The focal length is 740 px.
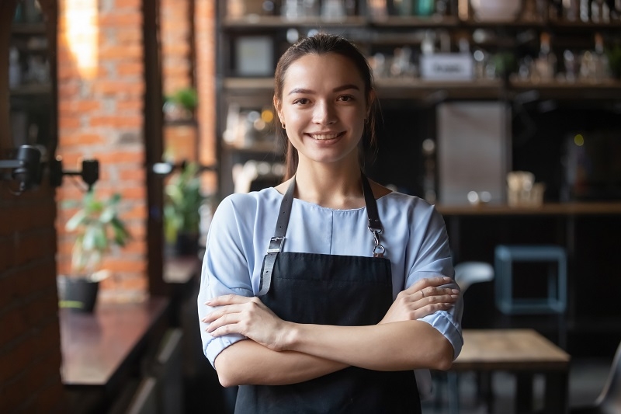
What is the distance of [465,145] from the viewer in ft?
22.2

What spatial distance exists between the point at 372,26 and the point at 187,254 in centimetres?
267

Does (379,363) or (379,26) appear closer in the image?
(379,363)

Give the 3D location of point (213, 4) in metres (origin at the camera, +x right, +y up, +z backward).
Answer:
(-0.86, 1.81, -6.58)

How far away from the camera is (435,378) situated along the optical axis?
4.73 m

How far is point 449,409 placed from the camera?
4352mm

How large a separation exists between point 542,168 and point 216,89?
329cm

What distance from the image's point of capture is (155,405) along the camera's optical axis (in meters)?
3.07

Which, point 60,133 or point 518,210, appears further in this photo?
point 518,210

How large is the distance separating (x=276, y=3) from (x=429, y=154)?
2.00 m

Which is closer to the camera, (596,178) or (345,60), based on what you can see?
(345,60)

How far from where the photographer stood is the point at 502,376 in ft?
17.4

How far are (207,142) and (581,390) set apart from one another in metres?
4.04

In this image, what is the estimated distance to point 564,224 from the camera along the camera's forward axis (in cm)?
584

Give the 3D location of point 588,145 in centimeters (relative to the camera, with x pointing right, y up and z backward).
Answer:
(248, 55, -656)

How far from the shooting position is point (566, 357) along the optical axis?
284 cm

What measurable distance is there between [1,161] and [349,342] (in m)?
0.76

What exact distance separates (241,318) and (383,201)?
1.21 ft

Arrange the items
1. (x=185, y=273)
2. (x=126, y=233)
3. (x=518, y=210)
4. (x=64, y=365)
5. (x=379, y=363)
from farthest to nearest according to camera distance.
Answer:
(x=518, y=210) > (x=185, y=273) > (x=126, y=233) > (x=64, y=365) > (x=379, y=363)

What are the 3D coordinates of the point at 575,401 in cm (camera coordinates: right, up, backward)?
(164, -120, -457)

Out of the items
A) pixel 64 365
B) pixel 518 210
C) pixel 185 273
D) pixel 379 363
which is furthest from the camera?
pixel 518 210

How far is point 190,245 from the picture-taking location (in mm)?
5328

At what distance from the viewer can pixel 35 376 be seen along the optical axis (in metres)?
1.75
